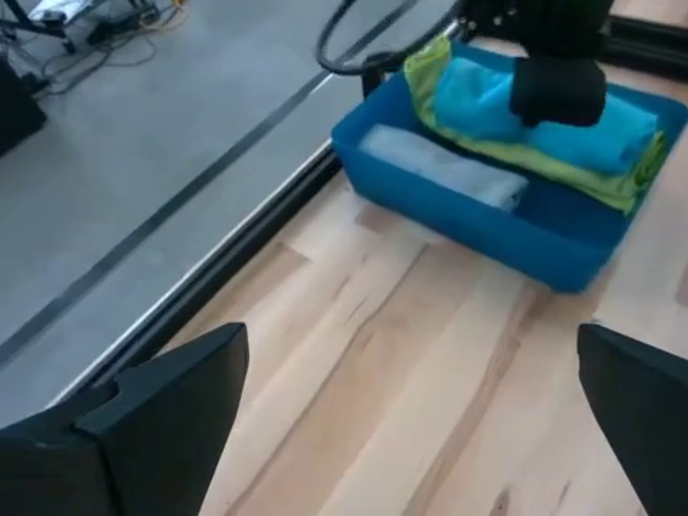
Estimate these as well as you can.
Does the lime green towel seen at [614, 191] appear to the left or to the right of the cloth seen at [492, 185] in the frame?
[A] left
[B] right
B
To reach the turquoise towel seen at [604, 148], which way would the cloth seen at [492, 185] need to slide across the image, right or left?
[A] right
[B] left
A
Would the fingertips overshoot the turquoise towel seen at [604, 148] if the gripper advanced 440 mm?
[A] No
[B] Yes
B
